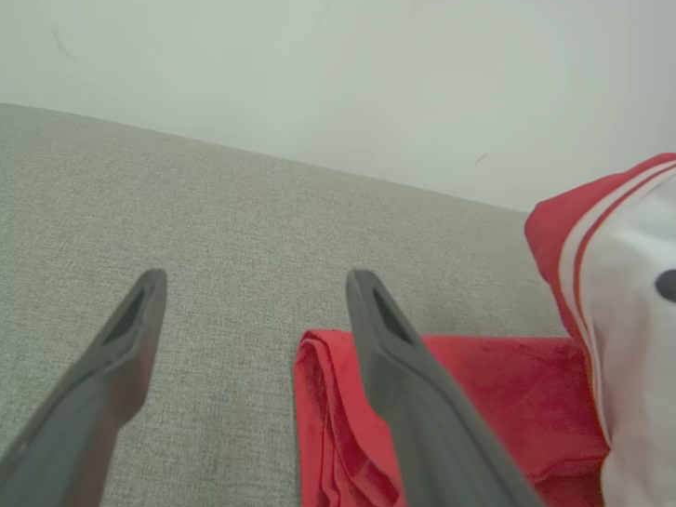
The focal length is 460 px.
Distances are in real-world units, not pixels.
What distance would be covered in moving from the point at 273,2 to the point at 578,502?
506 mm

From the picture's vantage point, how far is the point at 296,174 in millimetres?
404

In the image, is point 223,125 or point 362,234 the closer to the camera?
point 362,234

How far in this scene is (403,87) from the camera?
568mm

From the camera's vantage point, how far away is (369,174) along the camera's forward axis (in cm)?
62.9

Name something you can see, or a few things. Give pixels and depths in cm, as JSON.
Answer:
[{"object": "red cloth", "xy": [495, 399], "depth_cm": 22.1}]

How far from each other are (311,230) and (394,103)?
32.1cm

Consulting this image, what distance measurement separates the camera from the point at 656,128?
646 millimetres

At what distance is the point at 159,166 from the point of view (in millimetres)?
337

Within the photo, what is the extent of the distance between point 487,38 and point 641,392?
0.490 m

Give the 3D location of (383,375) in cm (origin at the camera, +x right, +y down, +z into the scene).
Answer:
(0.7, 2.1, 8.2)

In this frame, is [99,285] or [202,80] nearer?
[99,285]

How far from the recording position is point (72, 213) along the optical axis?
0.258 m

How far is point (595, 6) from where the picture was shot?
1.786 feet

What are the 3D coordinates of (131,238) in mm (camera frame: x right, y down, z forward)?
(-124, -9, 255)

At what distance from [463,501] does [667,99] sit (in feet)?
2.357

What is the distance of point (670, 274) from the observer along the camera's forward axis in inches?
6.03

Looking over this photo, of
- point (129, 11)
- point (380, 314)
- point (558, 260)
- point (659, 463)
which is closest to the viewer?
point (380, 314)
